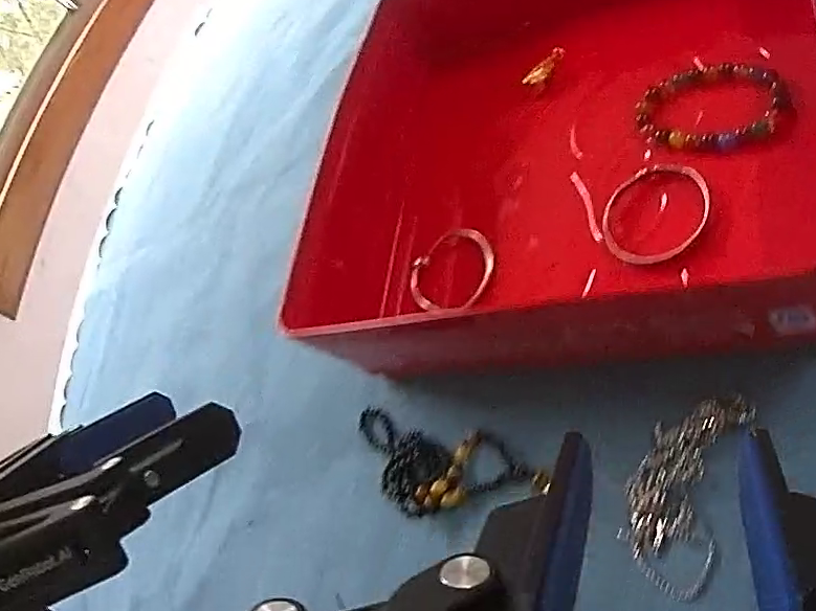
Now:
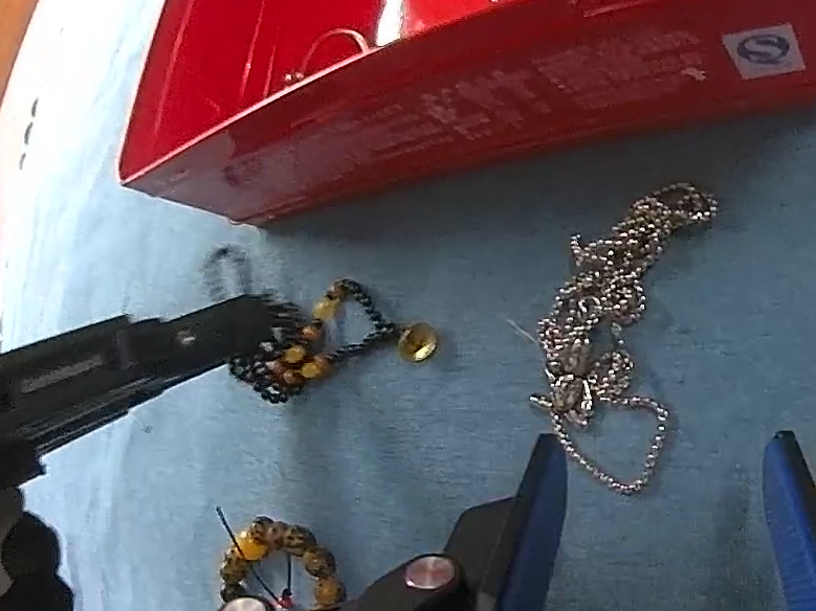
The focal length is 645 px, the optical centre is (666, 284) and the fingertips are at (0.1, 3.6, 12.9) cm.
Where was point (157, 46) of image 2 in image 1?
[309, 225]
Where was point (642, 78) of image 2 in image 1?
[708, 328]
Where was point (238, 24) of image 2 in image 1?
[371, 210]
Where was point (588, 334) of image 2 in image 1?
[663, 491]
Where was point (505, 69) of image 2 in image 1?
[606, 317]
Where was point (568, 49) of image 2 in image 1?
[663, 312]
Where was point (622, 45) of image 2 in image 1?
[694, 311]
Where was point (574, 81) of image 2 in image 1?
[658, 324]
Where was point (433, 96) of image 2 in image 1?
[551, 327]
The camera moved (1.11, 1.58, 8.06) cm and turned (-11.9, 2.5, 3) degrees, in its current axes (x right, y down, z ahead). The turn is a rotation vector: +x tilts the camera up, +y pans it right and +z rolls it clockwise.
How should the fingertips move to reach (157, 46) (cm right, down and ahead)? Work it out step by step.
Same point in image 1: (309, 225)
Lens distortion: too large to triangulate
Depth by eye ~ 18.2 cm
Right of the camera ~ -20.1 cm
Down from the camera ~ -9.4 cm
Offset = (right, down, depth) - fingertips = (-20.1, -9.4, 18.2) - (0.1, 3.6, 12.9) = (-20.2, -13.0, 5.3) cm
Between the fingers? no
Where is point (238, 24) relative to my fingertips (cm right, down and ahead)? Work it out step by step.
Same point in image 1: (371, 210)
Lens distortion: too large to triangulate
Depth by eye ~ 22.1 cm
Right of the camera ~ -18.9 cm
Down from the camera ~ -11.5 cm
Offset = (right, down, depth) - fingertips = (-18.9, -11.5, 22.1) - (0.1, 3.6, 12.9) = (-19.0, -15.1, 9.2) cm
Between the fingers? no
